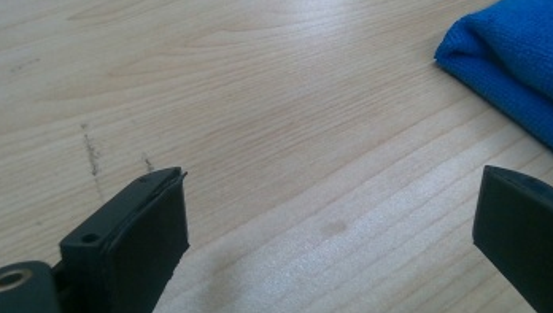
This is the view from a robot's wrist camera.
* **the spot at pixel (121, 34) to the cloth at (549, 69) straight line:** 20.3 cm
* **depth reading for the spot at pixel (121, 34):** 19.2 cm
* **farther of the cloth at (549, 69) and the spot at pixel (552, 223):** The cloth at (549, 69)
